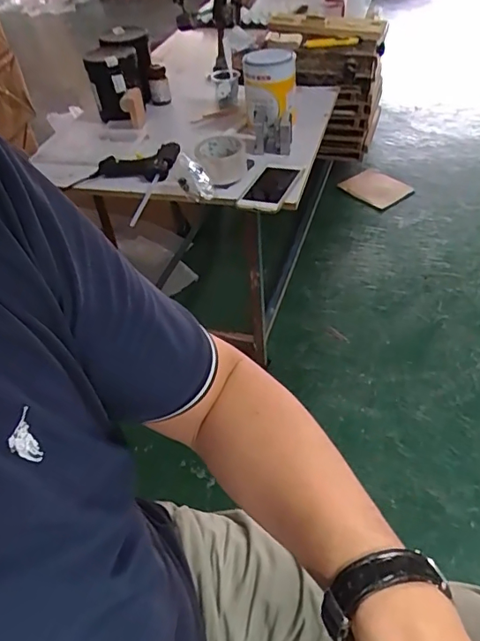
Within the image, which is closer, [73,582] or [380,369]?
[73,582]

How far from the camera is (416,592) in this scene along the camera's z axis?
10.00 inches

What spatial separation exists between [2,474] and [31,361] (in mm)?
50

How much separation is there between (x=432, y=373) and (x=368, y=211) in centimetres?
84.2

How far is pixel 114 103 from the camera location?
1074 mm

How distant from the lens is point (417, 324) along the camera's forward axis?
1.59 meters

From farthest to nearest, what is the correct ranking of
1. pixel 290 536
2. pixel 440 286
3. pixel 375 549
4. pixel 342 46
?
pixel 440 286 → pixel 342 46 → pixel 290 536 → pixel 375 549

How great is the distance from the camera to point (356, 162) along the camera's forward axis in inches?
77.65

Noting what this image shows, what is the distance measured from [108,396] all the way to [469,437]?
3.948 feet

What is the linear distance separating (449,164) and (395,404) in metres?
1.34

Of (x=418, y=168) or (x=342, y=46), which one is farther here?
(x=418, y=168)

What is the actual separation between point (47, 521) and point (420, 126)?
2.45 m

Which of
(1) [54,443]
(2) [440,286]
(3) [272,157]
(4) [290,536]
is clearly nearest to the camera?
(1) [54,443]

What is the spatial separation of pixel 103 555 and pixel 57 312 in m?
0.15

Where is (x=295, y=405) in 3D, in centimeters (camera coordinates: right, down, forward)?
(4.0, 6.2, 36.7)

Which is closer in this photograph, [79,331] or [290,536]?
[79,331]

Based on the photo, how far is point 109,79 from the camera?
1.06 m

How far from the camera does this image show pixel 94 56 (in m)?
1.06

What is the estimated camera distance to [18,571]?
0.23 meters

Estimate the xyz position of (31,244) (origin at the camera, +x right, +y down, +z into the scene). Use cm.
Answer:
(-10.0, -3.6, 24.1)

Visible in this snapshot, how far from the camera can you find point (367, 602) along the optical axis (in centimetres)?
25.0

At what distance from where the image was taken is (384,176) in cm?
202.4

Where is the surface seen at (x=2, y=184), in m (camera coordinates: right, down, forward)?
(-0.110, -0.063, 0.232)
